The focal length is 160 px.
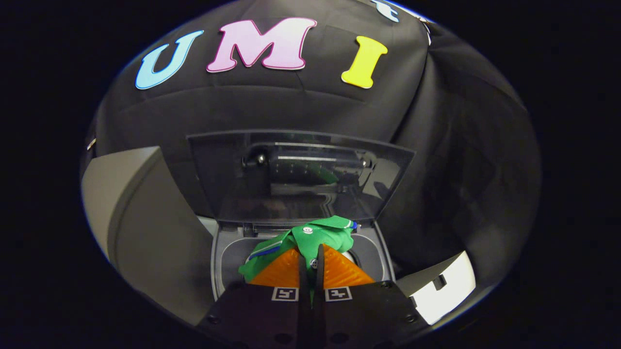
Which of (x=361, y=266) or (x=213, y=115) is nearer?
(x=361, y=266)

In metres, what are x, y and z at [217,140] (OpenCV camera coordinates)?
(-0.125, -0.060, 0.173)

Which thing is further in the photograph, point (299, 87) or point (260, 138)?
point (299, 87)

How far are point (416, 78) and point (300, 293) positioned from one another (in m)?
0.954

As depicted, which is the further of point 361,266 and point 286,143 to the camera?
point 361,266

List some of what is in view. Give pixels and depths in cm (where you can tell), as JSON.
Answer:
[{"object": "pale grey panel", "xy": [145, 228]}, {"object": "green garment", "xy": [320, 235], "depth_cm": 14.7}, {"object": "top-loading washing machine", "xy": [225, 264], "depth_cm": 22.9}]

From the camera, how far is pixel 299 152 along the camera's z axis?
0.682 ft

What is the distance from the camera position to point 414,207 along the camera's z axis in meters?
0.722

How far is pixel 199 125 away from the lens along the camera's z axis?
473mm

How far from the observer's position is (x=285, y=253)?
0.391ft

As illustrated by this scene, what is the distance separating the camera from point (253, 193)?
0.245 meters

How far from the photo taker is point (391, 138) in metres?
0.767

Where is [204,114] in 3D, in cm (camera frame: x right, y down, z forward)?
(-41.7, -29.3, 44.9)

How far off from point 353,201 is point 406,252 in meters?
0.817

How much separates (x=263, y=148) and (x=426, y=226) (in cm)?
87.1

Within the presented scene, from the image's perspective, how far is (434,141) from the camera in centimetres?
57.2

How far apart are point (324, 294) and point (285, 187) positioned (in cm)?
19.9

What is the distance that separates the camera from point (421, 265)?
0.655m
